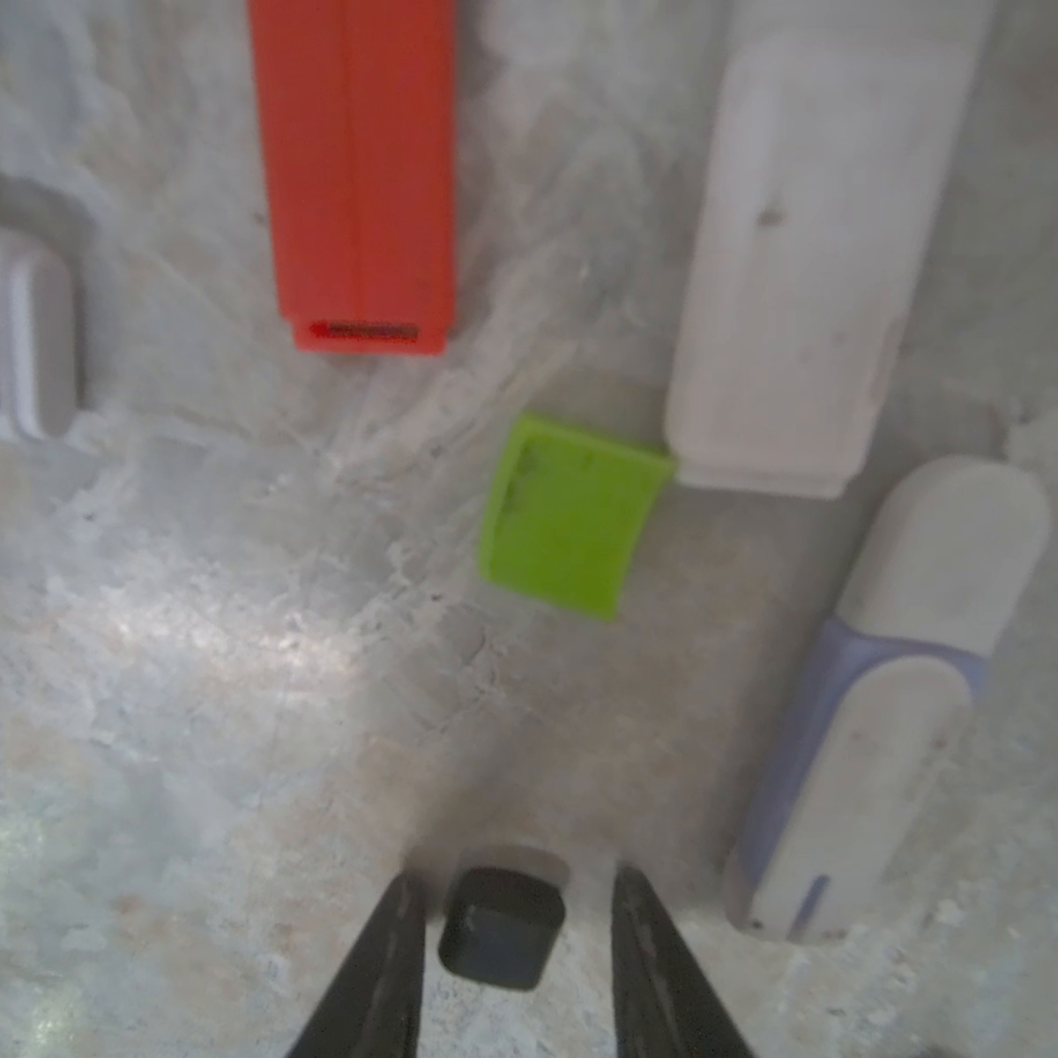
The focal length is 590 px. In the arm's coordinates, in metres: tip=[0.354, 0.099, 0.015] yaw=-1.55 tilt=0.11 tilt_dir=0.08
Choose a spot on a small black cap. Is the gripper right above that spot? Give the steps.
Small black cap: pixel (500, 932)
Going straight down, the gripper lands at: (521, 899)
Offset right in the picture ≈ -0.003 m
Offset up in the picture ≈ -0.001 m
Picture right, in the arm's axes = (cos(yaw), sin(yaw)) = (cos(-1.55), sin(-1.55)) = (0.021, -1.000)
Picture up, in the arm's axes = (-sin(yaw), cos(yaw)) = (1.000, 0.021)
Move = offset right · picture right + offset up · picture up = -0.003 · (0.021, -1.000) + (-0.001) · (1.000, 0.021) = (-0.001, 0.003) m
Goal = tip + move = (0.354, 0.099) + (-0.001, 0.003) = (0.353, 0.102) m
Length of the move = √((-0.001)² + 0.003²) = 0.003 m
Lined up (within 0.02 m)? 0.003 < 0.02, so yes
